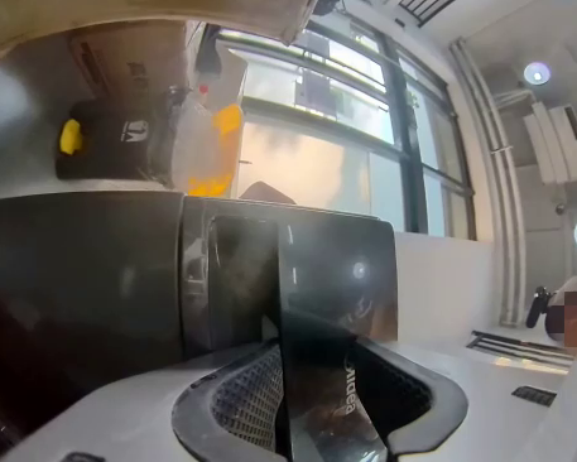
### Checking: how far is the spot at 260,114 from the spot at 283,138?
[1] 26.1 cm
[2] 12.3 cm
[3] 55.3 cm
1

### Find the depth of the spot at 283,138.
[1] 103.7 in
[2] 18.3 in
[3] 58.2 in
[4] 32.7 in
3

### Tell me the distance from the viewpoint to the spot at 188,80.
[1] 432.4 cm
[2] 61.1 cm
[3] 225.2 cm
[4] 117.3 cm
2

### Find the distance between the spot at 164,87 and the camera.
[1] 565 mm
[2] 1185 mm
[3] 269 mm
1

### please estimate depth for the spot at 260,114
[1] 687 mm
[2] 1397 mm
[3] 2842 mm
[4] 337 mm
2

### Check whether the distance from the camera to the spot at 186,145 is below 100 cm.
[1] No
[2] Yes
2

